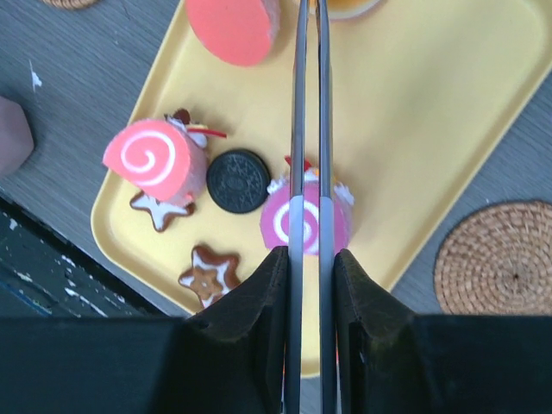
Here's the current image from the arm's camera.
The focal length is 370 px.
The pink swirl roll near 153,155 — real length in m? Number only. 0.063
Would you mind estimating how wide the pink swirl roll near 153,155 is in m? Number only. 0.044
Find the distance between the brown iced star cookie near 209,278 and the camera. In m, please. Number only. 0.273
